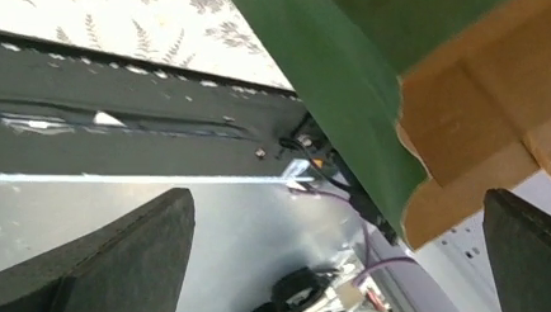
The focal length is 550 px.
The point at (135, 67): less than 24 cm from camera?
no
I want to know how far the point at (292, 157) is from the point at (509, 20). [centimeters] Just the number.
44.8
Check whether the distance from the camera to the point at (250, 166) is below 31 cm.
no
